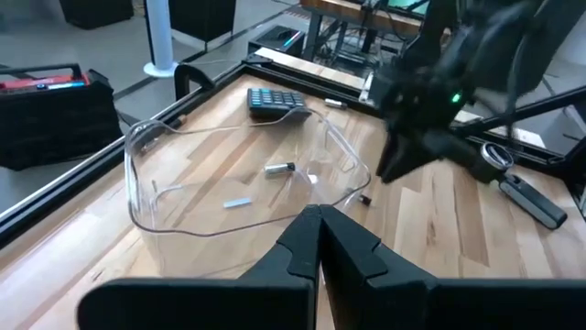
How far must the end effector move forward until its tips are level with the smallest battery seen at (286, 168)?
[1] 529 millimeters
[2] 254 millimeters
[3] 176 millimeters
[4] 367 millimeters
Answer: 4
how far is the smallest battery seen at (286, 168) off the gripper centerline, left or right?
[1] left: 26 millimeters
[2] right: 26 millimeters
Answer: 1
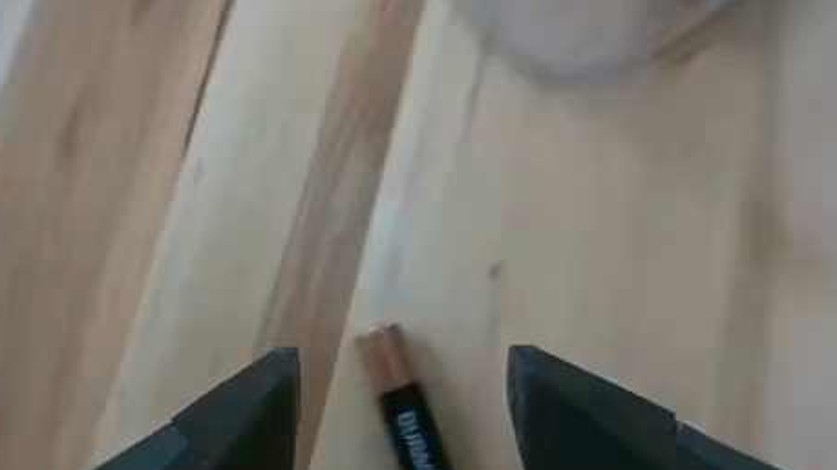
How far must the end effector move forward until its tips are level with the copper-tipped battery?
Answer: 8 millimeters
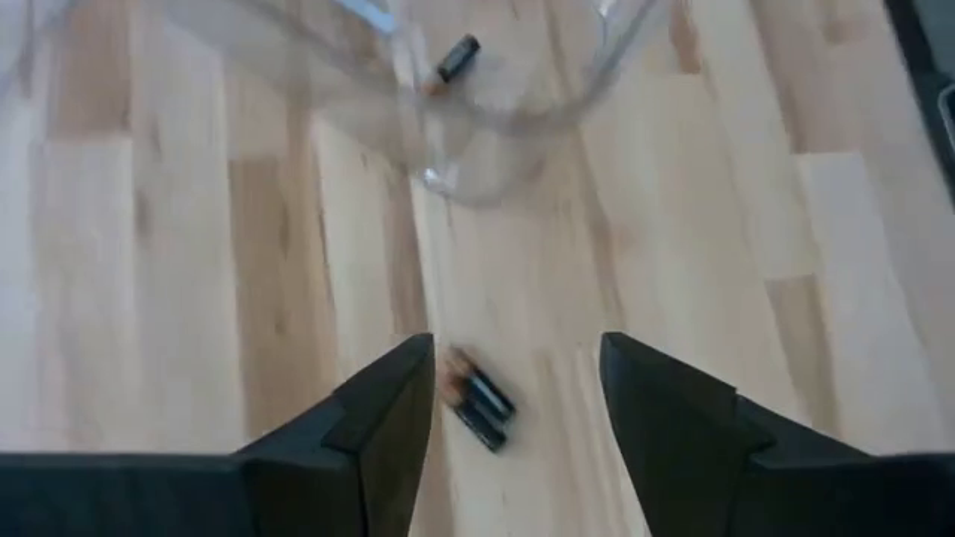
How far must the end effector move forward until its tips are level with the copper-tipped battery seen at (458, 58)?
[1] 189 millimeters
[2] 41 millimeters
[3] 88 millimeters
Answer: 1
